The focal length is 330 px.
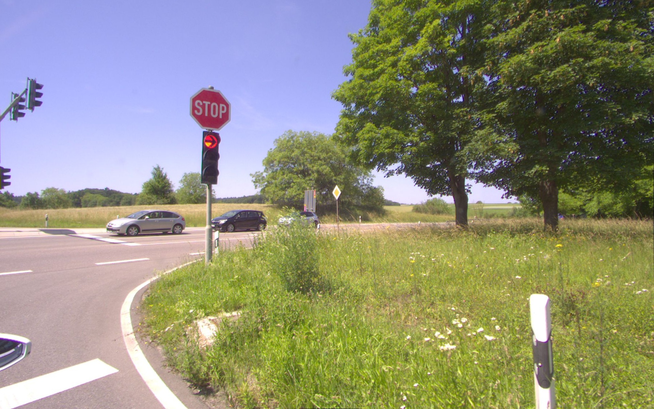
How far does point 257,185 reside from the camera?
2034 inches

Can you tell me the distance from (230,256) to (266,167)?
49567 millimetres

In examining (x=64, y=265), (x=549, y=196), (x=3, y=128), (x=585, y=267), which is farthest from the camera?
(x=3, y=128)

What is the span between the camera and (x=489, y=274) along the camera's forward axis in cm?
630

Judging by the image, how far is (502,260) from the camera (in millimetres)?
7177

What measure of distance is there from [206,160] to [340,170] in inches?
1837

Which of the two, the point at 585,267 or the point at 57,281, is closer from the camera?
the point at 585,267

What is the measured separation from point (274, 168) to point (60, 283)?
51040 mm

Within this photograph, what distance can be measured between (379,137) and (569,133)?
6.26 meters

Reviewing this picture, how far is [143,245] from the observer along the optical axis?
1454 centimetres

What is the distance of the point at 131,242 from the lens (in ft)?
51.9

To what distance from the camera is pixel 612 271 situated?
583 cm

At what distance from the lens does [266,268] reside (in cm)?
696

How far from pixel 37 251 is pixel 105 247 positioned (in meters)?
2.08

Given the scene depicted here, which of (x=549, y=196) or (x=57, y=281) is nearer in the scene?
(x=57, y=281)

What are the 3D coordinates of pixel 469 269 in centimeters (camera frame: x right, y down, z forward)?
(273, 108, 643)

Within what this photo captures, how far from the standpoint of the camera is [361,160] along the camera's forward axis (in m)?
15.2

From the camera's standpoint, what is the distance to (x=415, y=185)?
16.1 metres

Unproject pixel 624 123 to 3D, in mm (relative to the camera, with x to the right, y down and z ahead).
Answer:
(9002, -2545, 10121)

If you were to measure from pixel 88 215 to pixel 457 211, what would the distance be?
105ft

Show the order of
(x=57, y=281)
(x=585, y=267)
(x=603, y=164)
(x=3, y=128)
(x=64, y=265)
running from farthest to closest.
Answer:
(x=3, y=128) > (x=603, y=164) > (x=64, y=265) > (x=57, y=281) > (x=585, y=267)

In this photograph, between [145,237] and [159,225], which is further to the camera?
[159,225]

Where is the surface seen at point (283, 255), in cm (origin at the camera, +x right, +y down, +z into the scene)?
(-68, 67, 517)
